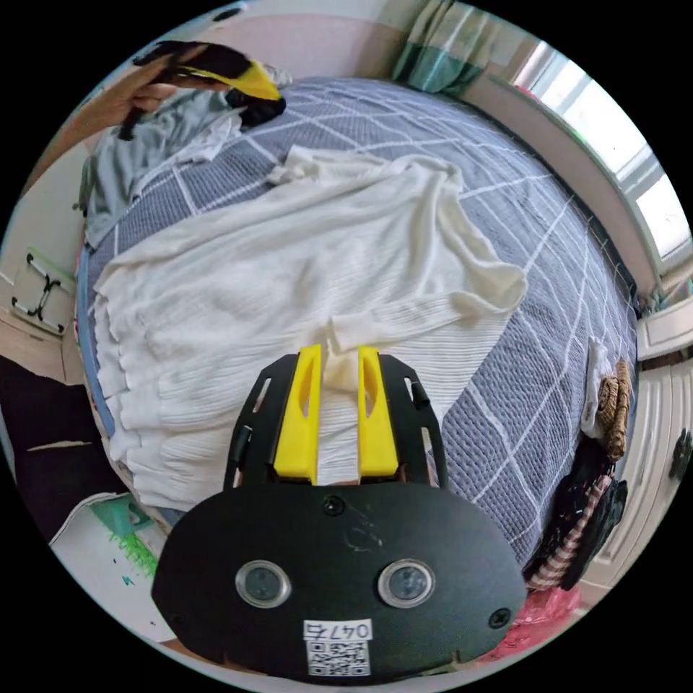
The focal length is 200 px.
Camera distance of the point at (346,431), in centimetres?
Somewhere near 18.0 centimetres.

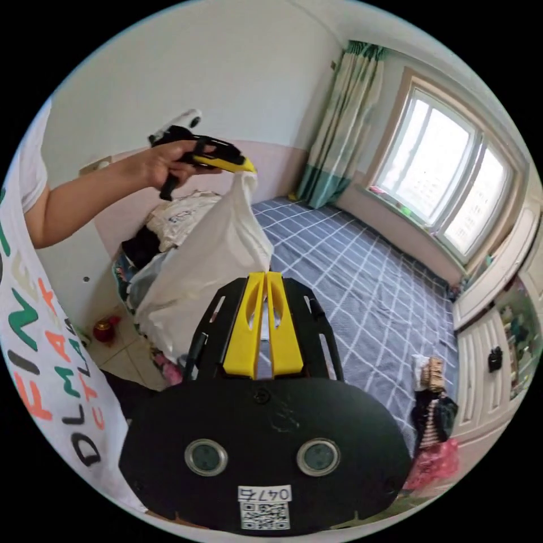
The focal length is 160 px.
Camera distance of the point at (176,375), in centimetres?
Somewhere near 43.9 centimetres.

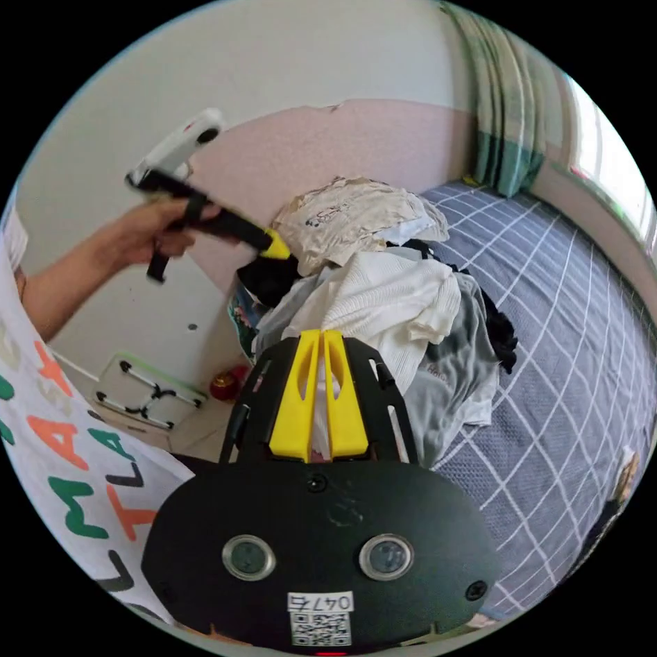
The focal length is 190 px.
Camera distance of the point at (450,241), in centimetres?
Somewhere near 70.9 centimetres.

